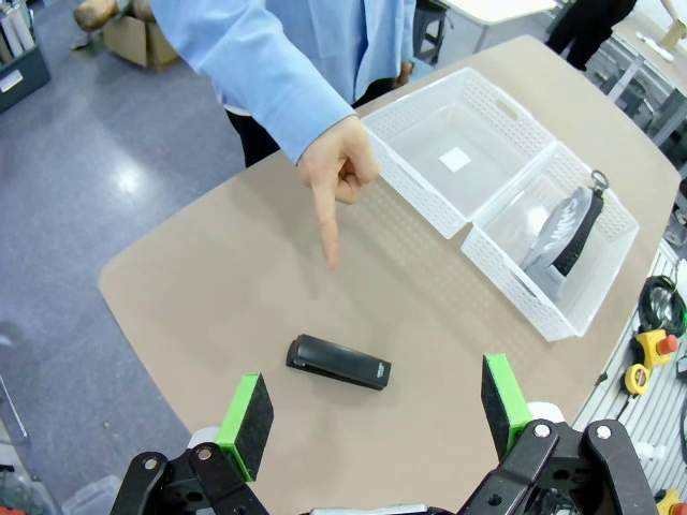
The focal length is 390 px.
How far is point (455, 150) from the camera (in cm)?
63.5
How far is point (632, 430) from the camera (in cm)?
59.8
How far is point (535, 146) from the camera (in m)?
0.625
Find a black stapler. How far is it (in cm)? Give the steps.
Location: (339, 362)
Edges: (288, 348), (389, 375)
Size in the image = √((389 - 288)² + (375 - 348)²) = 105 px
True size ≈ 11.7 cm
Depth = focal length · true size / size in the image = 390 · 11.7 / 105 = 43.5 cm
